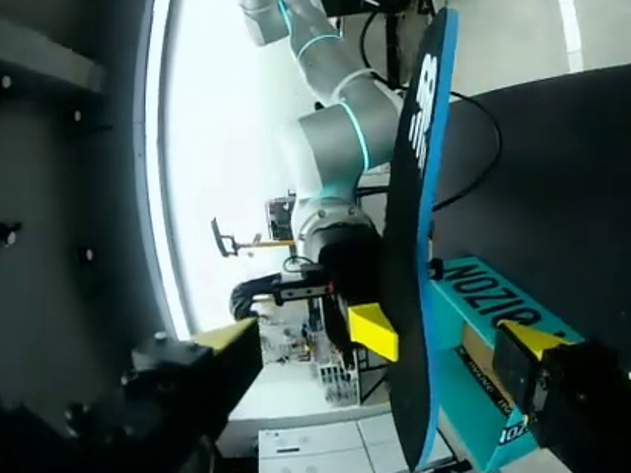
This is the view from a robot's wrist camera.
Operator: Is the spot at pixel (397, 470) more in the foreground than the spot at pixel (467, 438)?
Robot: No
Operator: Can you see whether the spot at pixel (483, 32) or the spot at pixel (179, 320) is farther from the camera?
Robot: The spot at pixel (179, 320)
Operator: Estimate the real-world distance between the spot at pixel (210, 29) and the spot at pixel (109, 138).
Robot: 143 cm
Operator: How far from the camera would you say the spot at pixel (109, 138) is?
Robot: 253 cm
